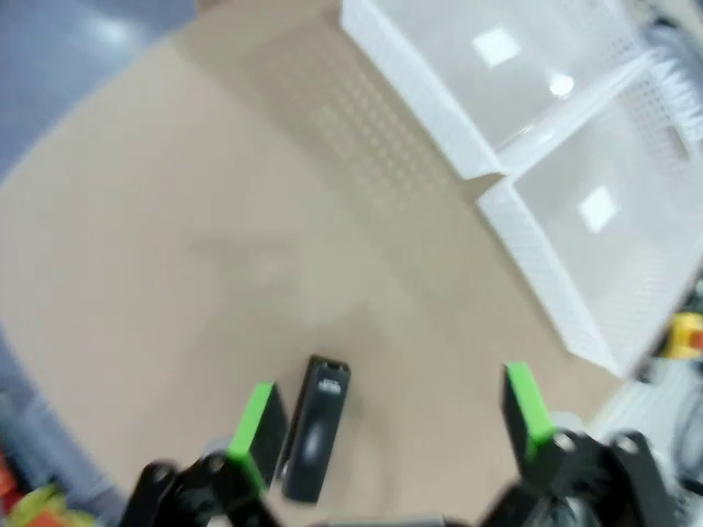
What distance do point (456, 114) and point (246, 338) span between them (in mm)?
241

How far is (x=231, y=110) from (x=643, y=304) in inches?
17.59

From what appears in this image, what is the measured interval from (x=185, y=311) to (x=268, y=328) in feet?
0.234

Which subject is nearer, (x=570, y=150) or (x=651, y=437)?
(x=570, y=150)

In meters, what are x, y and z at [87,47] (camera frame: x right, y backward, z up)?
(-0.991, -1.088, 0.830)

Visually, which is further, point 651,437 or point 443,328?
point 651,437

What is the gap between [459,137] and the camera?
0.300 m

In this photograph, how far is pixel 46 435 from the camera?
106.1 centimetres

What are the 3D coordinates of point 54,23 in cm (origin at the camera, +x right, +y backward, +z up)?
(-120.9, -105.5, 99.9)

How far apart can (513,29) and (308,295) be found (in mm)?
364

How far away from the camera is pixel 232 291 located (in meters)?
0.315

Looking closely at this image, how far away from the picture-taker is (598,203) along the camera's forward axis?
37.8cm

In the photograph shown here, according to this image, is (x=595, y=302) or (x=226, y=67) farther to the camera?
(x=595, y=302)

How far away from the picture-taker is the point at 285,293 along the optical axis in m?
0.322

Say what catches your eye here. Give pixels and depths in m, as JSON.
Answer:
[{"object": "black stapler", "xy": [316, 429], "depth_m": 0.277}]

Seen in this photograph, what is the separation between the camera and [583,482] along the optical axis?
3.11 inches

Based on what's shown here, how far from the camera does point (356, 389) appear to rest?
0.331 metres

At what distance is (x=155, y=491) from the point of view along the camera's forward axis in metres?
0.081
